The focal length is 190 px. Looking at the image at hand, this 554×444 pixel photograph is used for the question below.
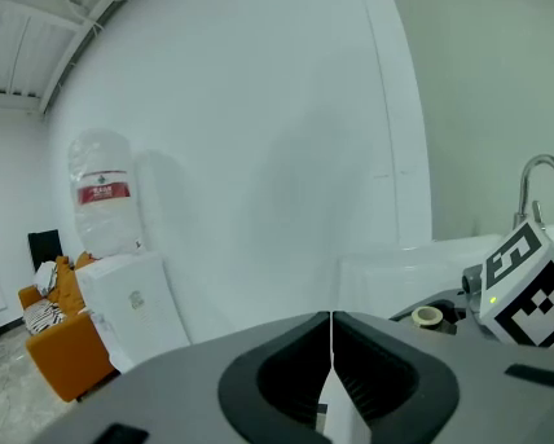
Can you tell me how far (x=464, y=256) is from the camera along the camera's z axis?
35.7 cm

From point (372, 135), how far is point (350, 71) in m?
0.203

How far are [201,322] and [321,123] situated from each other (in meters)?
0.956

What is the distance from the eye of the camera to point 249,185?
63.0 cm

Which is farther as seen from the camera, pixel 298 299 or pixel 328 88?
pixel 298 299

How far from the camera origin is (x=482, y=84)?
373mm

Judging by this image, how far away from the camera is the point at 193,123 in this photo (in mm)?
693

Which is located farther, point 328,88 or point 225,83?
point 225,83

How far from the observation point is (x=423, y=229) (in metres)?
0.425

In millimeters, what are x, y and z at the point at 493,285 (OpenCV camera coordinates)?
(146, 47, 79)

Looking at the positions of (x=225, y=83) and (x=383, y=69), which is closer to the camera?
(x=383, y=69)

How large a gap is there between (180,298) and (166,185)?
50.4 centimetres

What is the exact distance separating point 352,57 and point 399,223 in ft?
1.640

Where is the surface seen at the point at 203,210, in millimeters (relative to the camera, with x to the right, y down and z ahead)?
(-268, -42, 727)

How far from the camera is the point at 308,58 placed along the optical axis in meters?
0.484

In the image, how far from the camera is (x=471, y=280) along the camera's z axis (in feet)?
0.375

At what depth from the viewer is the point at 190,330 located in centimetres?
92.0

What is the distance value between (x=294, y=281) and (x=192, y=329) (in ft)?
2.160

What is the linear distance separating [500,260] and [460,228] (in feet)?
2.002

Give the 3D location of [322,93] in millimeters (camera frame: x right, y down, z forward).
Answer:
(113, -366, 485)

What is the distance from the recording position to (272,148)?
1.890 ft
